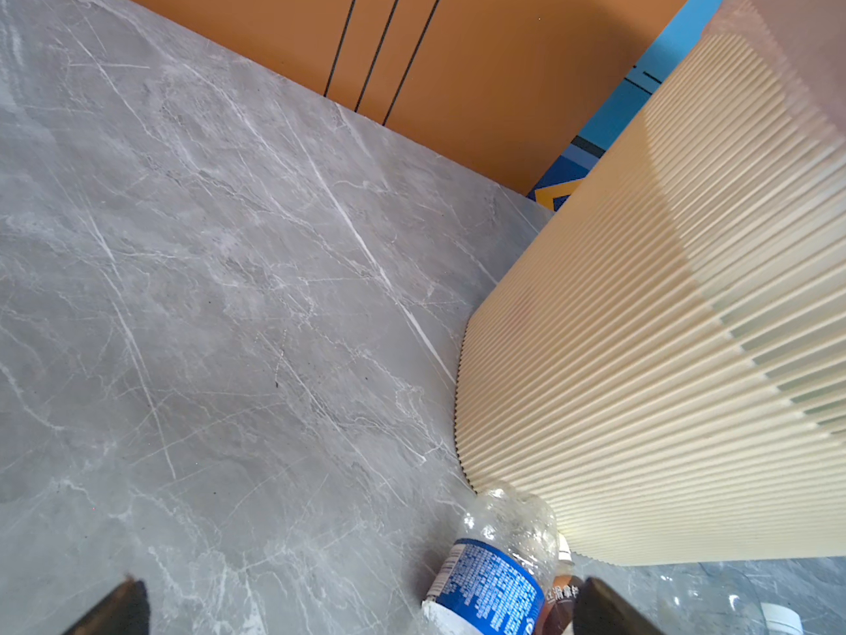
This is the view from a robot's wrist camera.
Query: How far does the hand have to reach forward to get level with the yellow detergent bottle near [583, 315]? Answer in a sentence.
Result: I don't see the yellow detergent bottle anywhere in the frame.
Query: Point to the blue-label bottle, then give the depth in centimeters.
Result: [487, 596], 23.9 cm
